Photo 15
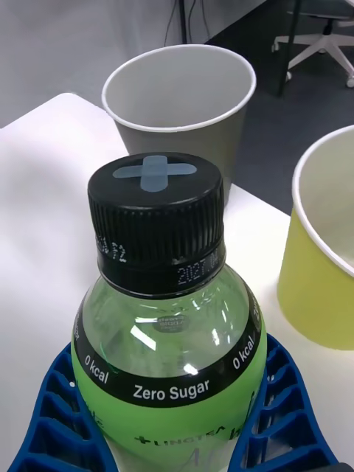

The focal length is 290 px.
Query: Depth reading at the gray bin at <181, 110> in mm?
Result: 523 millimeters.
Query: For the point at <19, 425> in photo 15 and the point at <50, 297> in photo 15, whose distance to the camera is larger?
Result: The point at <50, 297> in photo 15.
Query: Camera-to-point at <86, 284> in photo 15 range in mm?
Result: 495 millimeters.
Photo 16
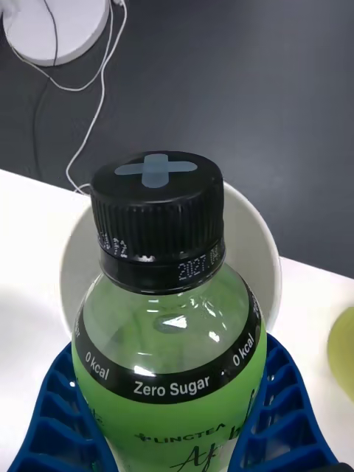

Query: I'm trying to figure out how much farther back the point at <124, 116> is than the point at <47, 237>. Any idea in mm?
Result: 813 millimeters.
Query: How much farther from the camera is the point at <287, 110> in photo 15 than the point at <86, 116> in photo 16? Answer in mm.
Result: 449 millimeters.
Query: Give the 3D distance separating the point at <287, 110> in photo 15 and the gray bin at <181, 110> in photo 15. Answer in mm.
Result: 1601 millimeters.
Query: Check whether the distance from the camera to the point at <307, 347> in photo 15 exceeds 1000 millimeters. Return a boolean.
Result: False
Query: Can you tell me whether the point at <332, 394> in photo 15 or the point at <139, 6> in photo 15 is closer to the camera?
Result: The point at <332, 394> in photo 15.
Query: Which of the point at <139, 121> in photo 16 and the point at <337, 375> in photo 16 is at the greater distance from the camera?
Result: The point at <139, 121> in photo 16.
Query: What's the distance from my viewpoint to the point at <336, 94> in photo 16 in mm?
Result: 1190 millimeters.
